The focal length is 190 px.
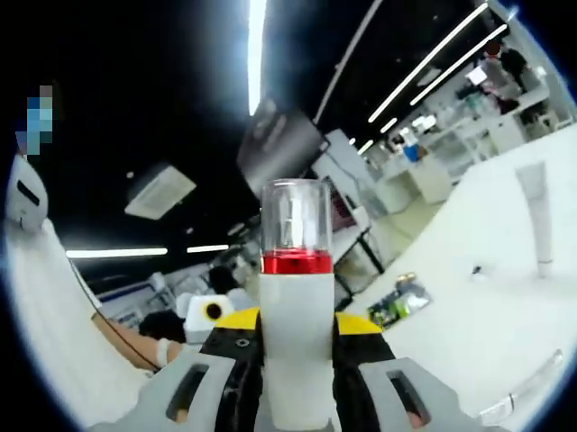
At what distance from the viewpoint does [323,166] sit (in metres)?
4.462

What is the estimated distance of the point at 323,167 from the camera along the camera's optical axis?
446.7 centimetres

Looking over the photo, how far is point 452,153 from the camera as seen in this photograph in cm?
131.3

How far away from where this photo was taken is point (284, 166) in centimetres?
72.0

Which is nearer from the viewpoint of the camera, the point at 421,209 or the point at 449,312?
the point at 449,312

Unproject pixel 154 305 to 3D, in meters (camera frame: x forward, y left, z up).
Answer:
(3.540, 3.727, -2.055)

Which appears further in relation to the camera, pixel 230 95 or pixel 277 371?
pixel 230 95

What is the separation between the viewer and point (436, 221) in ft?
1.866

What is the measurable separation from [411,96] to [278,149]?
16.037 feet

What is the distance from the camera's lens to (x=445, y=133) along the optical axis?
1220mm

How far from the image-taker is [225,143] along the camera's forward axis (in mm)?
2611

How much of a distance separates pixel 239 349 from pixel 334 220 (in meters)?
0.732

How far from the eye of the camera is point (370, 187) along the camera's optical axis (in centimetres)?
414.7

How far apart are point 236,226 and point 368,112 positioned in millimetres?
4695

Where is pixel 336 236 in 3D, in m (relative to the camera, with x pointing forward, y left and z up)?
(0.784, -0.152, -0.044)

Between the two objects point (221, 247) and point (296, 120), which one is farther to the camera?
point (221, 247)

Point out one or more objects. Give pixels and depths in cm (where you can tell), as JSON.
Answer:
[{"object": "shiny green sachet", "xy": [399, 301], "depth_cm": 37.5}, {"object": "white tube", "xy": [539, 216]}, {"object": "bottle", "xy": [296, 306], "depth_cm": 8.4}]

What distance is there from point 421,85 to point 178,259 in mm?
7606
